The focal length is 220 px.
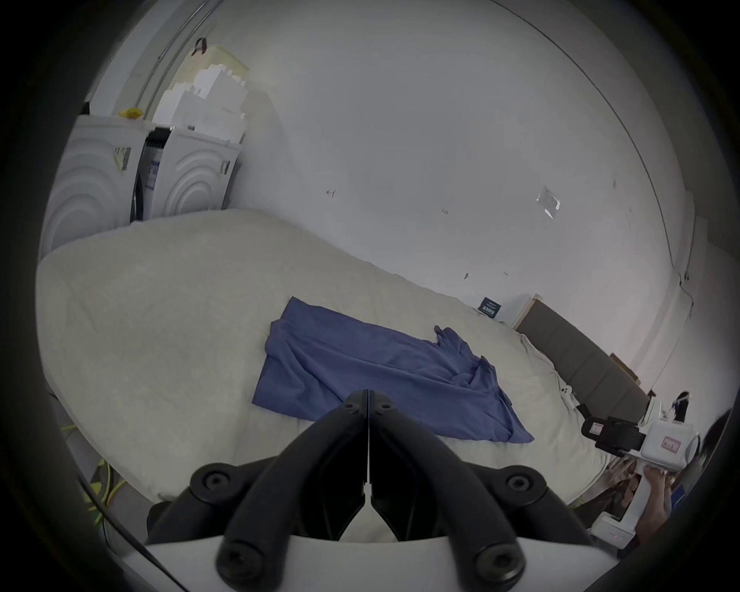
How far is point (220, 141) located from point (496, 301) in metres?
1.961

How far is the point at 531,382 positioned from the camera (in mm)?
714

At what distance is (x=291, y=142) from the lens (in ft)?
3.347

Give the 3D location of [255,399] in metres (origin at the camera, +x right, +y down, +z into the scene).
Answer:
(-0.159, 0.143, 0.255)

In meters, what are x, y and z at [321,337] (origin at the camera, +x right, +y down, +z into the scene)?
(-0.101, 0.084, 0.438)

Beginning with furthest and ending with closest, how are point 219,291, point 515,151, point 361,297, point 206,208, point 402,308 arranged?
point 515,151 > point 206,208 > point 402,308 > point 361,297 > point 219,291

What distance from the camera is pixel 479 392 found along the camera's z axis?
18.67 inches

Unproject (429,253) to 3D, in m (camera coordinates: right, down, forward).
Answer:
(0.360, -0.264, 1.297)

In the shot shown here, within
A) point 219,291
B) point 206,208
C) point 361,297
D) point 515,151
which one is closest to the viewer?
point 219,291

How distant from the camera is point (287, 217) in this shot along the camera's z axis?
3.922ft

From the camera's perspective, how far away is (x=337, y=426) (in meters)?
0.076

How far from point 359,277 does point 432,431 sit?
0.643 metres

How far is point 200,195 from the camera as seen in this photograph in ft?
2.619

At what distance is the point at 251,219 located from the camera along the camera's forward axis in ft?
2.929

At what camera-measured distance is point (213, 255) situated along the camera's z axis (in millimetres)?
495

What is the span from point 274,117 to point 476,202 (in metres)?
1.345

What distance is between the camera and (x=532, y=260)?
4.277 ft

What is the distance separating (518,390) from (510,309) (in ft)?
3.346

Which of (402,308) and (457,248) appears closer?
(402,308)

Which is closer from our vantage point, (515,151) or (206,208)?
(206,208)

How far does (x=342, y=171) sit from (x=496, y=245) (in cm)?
107.3

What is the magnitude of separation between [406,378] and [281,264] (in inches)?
19.36
